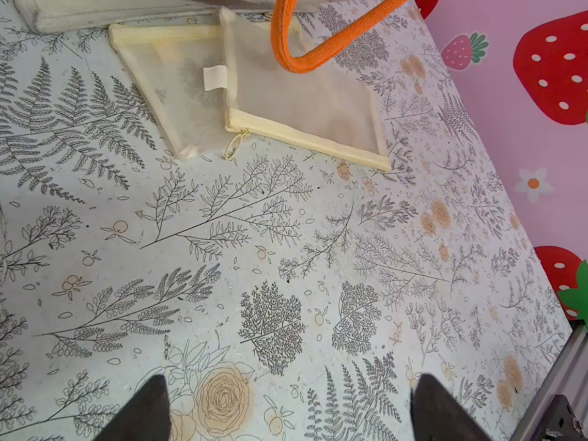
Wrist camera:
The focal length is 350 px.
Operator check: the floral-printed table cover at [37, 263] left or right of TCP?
Left
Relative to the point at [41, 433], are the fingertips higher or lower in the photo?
Higher
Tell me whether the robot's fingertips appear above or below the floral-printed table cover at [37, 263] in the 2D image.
Below
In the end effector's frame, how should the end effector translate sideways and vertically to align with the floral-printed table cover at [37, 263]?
149 mm left, then 37 mm down
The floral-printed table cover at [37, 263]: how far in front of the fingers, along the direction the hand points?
98 mm
